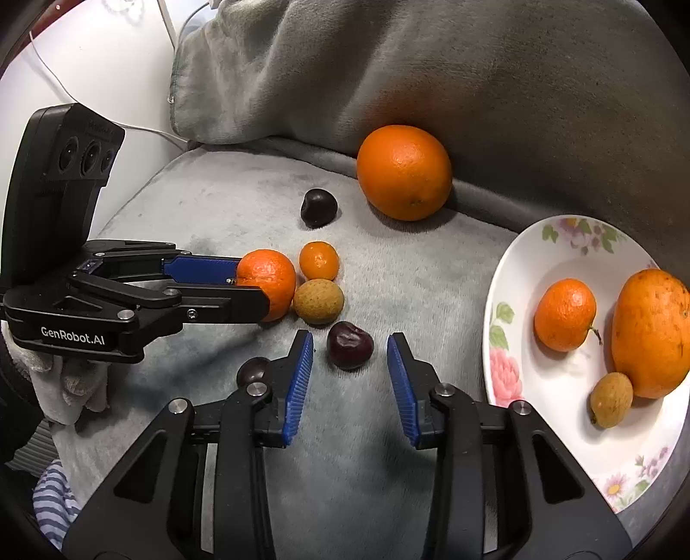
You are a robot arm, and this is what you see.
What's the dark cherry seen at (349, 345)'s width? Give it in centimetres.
2.3

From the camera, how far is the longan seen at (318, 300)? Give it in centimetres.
13.6

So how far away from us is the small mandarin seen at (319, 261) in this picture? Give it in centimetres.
15.2

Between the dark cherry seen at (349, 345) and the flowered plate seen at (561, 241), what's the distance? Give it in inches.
5.5

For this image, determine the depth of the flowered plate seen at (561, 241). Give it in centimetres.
12.2

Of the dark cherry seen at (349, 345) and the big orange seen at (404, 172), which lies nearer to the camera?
dark cherry

